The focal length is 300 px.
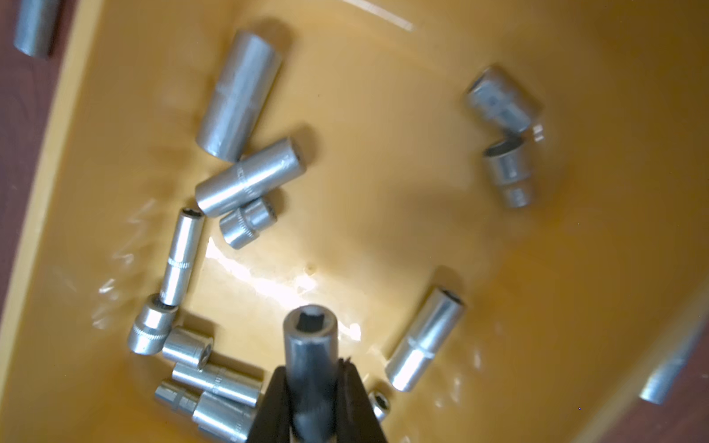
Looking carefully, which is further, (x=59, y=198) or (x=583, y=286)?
(x=583, y=286)

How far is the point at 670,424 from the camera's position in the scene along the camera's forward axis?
16.4 centimetres

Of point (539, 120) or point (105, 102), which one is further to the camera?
point (539, 120)

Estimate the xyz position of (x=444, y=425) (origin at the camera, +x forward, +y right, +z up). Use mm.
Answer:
(127, 35, -76)

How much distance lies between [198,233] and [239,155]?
41 mm

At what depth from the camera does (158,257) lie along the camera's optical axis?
0.440ft

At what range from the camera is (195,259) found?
14.0 cm

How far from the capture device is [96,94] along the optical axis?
0.073 meters

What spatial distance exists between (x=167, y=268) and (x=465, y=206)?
138 mm

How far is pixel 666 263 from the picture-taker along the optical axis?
87 millimetres

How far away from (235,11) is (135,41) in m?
0.044

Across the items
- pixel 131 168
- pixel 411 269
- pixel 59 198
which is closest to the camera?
pixel 59 198

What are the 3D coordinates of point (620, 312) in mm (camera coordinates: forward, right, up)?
(91, 72, -23)

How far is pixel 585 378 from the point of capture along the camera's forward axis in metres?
0.092

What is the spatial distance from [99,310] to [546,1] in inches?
8.15

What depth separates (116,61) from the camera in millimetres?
75

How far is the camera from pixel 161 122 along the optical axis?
0.102 m

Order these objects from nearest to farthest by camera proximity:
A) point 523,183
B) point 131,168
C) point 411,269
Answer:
point 131,168 < point 523,183 < point 411,269

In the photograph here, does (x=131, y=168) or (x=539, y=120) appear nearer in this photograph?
(x=131, y=168)

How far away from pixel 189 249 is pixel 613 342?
0.153 m

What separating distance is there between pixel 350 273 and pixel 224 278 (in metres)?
0.063

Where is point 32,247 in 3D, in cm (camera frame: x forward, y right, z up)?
(7.6, -9.3, -0.7)

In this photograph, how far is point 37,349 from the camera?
9.1 centimetres
